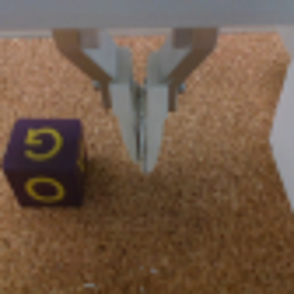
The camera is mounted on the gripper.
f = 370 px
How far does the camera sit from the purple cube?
Around 180mm.

